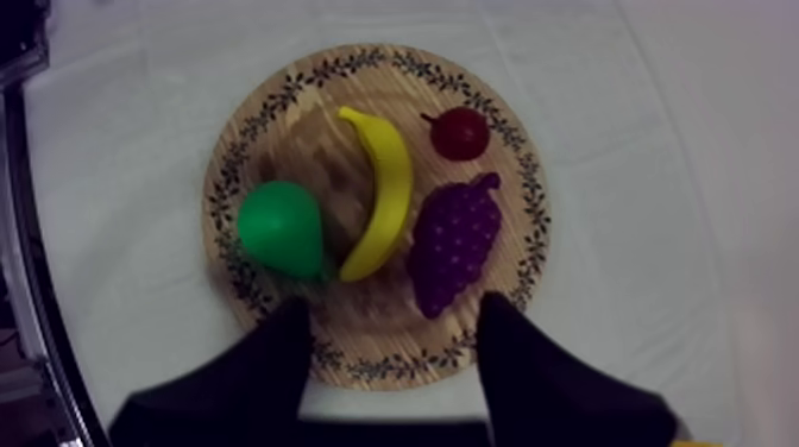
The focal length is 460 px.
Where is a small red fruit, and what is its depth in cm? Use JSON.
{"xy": [459, 131], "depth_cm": 37.9}
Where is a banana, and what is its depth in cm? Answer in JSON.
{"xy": [381, 142], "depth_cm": 37.5}
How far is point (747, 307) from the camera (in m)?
0.47
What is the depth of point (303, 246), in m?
0.33
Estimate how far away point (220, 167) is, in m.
0.36
